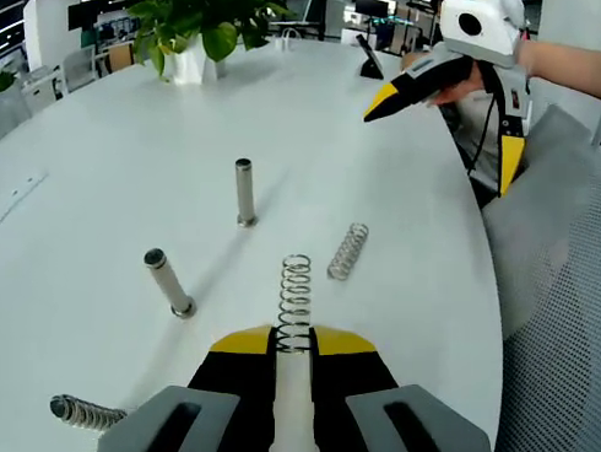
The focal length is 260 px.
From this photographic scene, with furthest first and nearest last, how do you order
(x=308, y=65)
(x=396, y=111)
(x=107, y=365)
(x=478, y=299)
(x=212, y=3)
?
(x=308, y=65), (x=212, y=3), (x=396, y=111), (x=478, y=299), (x=107, y=365)

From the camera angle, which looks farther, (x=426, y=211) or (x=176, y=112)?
(x=176, y=112)

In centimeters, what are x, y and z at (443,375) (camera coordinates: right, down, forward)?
(9.7, 10.1, 13.5)

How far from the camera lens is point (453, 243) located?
21.9 cm

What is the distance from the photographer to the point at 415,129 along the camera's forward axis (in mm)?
402

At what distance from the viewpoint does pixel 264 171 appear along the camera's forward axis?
272mm

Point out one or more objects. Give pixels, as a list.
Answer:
- fitted spring [85, 414]

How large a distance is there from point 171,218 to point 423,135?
1.314 feet

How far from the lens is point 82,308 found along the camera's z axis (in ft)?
0.453

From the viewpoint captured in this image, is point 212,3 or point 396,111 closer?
point 396,111

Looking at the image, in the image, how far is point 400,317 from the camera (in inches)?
6.54

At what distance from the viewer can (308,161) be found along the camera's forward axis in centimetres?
29.2

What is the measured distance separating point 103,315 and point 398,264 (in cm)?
23.0

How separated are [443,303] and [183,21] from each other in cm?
60.1

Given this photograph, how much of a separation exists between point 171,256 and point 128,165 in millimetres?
172

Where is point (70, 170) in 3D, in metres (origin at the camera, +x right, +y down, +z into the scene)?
(-0.327, -0.076, 0.255)

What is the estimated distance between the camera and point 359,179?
10.83 inches

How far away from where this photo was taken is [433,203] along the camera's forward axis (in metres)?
0.259
